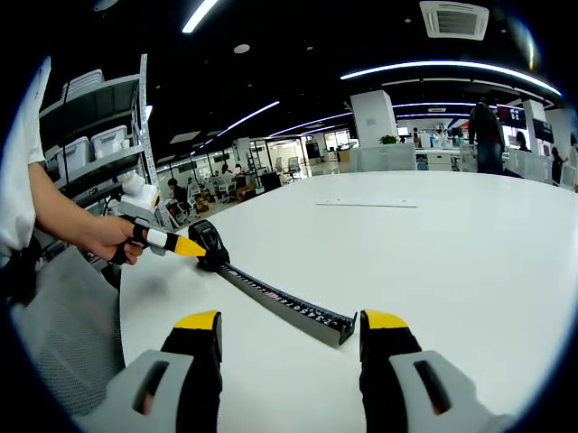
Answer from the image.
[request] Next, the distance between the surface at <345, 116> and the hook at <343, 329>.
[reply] approximately 573.8 cm
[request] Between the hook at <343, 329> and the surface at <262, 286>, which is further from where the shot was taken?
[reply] the surface at <262, 286>
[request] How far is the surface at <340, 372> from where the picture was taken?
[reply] approximately 11.3 cm
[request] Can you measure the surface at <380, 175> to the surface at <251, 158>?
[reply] approximately 483.1 cm
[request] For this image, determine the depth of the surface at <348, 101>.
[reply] approximately 450.4 cm
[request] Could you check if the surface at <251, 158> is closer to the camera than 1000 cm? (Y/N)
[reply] Y
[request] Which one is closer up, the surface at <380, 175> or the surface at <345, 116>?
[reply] the surface at <380, 175>
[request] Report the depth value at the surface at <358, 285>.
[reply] approximately 20.9 cm
